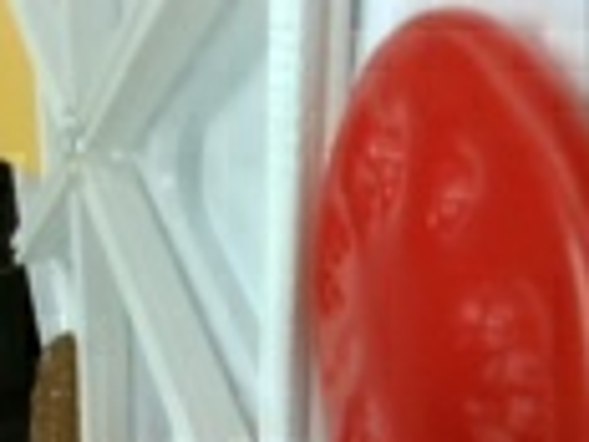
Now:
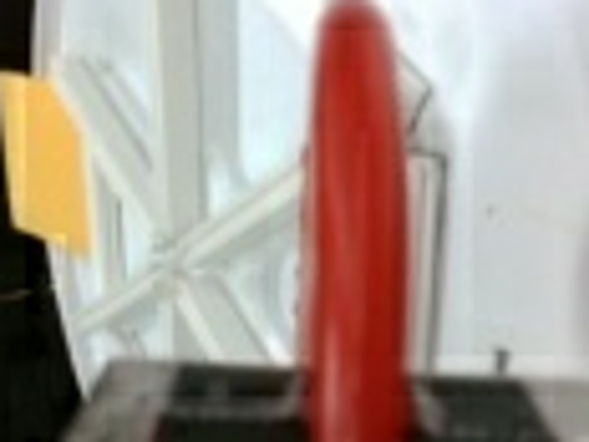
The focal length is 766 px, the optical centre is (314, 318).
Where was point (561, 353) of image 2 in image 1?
hidden
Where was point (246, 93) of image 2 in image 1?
out of view
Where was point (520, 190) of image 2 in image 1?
out of view
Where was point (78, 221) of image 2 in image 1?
[34, 133]
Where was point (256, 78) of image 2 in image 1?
out of view
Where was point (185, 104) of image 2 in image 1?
out of view
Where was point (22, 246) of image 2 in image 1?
hidden
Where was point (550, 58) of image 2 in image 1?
out of view
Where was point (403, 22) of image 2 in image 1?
out of view
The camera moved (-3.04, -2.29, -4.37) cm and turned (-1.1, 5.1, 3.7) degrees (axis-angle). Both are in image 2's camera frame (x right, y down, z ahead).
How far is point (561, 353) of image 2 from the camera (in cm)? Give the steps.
Match in image 1: hidden, so can't triangulate
Depth by eye: about 13.0 cm
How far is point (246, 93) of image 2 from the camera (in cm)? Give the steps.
Match in image 1: out of view, so can't triangulate
Depth by eye: about 19.2 cm
